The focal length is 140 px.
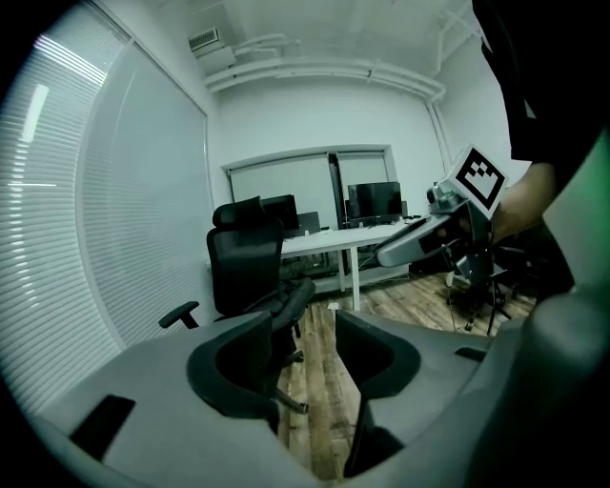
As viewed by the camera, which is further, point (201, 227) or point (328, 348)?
point (201, 227)

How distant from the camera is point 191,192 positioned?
1069 millimetres

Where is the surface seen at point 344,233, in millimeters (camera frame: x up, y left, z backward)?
(87, -430, -1538)

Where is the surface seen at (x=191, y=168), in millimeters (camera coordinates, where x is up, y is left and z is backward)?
(681, 1061, -1060)

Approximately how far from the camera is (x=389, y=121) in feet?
5.300

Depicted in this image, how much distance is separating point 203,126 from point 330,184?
1.758 m

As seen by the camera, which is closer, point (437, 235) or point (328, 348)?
point (437, 235)

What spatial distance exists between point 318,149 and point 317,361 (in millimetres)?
2271

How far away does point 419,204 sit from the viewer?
5.914 ft

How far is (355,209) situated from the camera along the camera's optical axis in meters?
1.550

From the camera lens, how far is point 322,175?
1.861m

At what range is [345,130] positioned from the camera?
1627 mm

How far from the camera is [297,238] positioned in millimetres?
1600

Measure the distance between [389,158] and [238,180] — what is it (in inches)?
85.84

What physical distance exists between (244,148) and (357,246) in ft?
5.878

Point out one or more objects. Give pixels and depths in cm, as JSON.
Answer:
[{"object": "bag", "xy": [282, 302], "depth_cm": 43.7}]

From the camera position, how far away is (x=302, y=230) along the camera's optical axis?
171.1cm

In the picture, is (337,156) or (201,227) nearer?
(201,227)
